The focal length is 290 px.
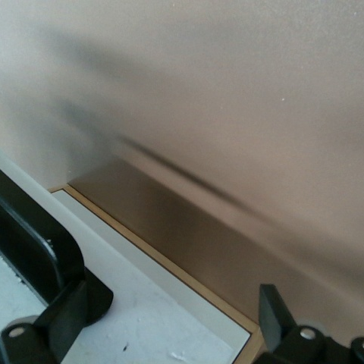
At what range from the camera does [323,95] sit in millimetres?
180

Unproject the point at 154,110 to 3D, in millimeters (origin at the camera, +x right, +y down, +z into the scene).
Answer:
(-25, -67, 276)

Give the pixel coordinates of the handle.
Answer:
(12, 220)

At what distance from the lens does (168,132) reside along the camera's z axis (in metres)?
0.275

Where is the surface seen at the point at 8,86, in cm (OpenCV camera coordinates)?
(-26.4, -14.5, 45.5)

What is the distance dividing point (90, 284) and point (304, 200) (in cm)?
15.4

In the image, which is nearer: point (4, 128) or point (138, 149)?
point (138, 149)

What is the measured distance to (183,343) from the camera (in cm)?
14.8

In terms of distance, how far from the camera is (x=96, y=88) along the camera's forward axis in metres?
0.320

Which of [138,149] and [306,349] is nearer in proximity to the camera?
[306,349]

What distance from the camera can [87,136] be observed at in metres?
0.364

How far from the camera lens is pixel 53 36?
33.8cm

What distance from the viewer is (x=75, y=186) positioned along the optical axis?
42.7cm

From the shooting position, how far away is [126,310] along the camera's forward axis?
0.516 ft

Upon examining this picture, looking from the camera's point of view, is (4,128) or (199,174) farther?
(4,128)

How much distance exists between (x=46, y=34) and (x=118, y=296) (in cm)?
32.1

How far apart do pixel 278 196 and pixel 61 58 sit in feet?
0.947

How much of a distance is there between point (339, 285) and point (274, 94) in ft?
0.497
